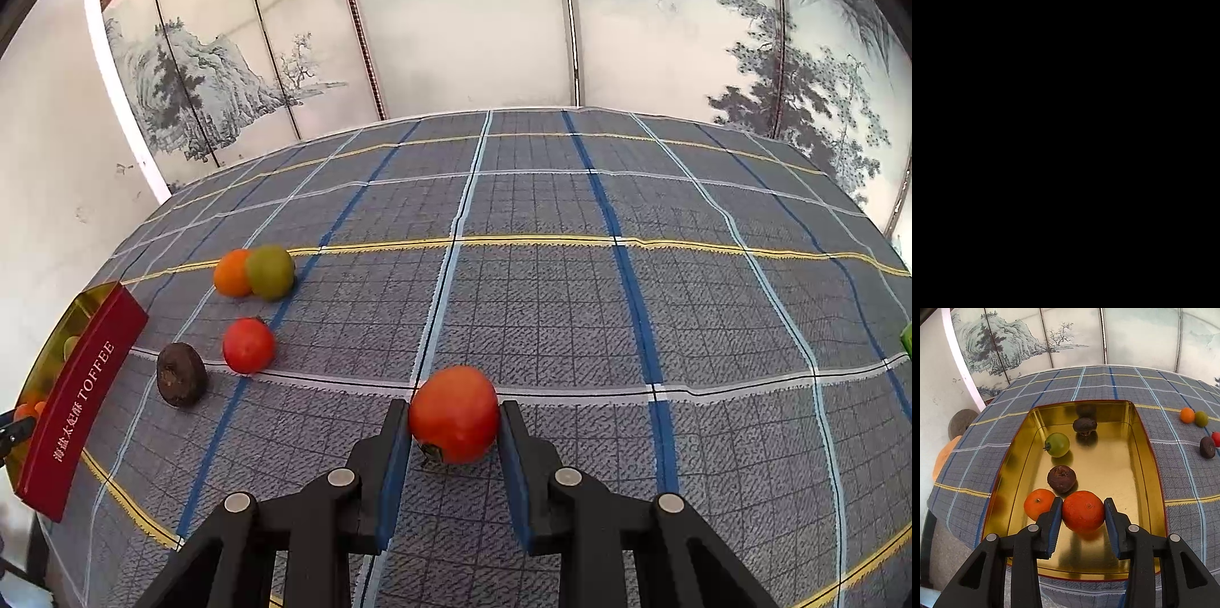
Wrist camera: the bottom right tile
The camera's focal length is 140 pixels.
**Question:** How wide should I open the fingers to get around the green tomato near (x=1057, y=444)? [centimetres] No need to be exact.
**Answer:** I'd estimate 4 cm.

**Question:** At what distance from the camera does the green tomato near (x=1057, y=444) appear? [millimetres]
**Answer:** Maybe 190 mm.

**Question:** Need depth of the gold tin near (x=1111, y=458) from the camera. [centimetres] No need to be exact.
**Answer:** It's roughly 20 cm from the lens.

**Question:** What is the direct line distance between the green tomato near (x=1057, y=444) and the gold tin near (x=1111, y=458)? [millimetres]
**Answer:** Roughly 79 mm.

